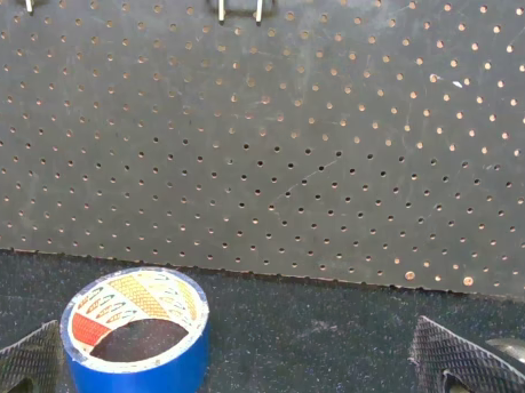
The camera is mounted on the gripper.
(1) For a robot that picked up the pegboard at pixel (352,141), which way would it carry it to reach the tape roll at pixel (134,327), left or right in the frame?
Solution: left
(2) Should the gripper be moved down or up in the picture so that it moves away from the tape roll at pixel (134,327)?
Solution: up
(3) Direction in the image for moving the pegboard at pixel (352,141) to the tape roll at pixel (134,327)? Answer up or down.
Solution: down
